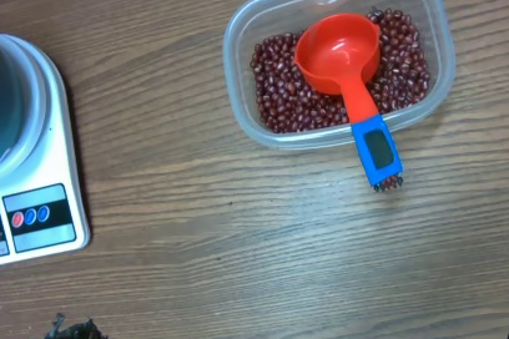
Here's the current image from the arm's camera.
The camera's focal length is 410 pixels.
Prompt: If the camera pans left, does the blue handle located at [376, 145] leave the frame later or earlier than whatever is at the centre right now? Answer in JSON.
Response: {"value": "earlier"}

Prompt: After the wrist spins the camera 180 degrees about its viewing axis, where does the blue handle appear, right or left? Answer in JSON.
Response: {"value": "left"}

